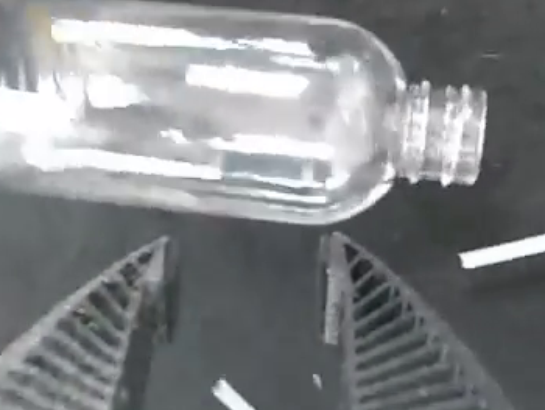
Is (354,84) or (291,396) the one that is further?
(291,396)

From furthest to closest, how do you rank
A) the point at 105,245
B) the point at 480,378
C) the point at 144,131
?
1. the point at 105,245
2. the point at 144,131
3. the point at 480,378

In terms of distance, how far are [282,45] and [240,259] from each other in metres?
0.061

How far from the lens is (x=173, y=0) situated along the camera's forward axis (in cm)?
16.7

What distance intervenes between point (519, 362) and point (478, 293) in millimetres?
16

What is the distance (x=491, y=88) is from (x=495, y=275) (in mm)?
40

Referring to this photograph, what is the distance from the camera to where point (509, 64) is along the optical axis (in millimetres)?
150

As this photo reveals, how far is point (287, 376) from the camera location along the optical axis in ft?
0.545

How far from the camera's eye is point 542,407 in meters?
0.153

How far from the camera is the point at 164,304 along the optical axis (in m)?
0.118

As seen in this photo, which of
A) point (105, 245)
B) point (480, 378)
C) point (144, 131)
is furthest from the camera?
point (105, 245)

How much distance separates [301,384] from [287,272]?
0.026 meters

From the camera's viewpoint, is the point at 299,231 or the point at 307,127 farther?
the point at 299,231

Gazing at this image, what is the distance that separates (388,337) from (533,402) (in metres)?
0.064

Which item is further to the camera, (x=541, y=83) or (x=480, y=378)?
(x=541, y=83)

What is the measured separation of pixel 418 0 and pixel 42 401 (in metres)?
0.111

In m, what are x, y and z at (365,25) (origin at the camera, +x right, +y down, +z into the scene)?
(0.021, -0.040, 0.157)

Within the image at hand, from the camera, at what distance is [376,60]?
4.85 inches

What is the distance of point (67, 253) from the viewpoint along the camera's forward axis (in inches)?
7.05

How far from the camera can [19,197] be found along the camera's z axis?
181 mm

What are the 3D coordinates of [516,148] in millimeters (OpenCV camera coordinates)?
(51, -12, 151)

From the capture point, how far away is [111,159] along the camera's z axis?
134mm

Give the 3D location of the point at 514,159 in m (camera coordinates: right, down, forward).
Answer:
(0.051, -0.010, 0.151)
